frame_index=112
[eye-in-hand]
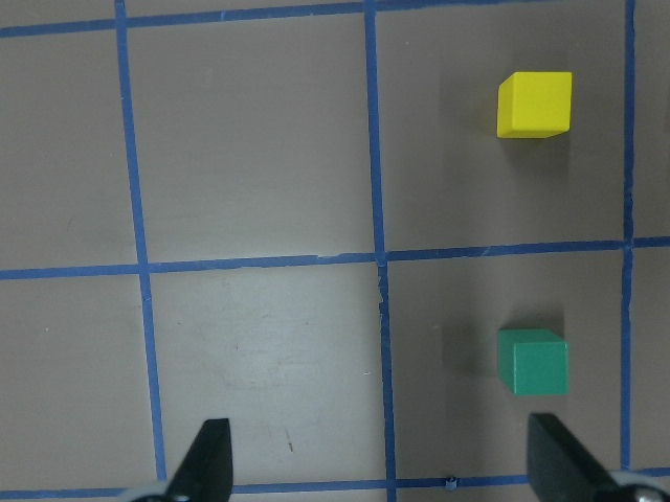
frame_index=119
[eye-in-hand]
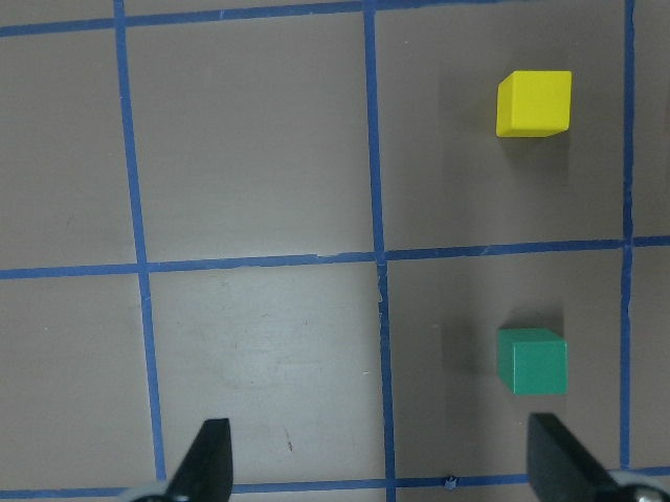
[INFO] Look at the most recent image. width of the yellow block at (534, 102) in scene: 2.5 inches
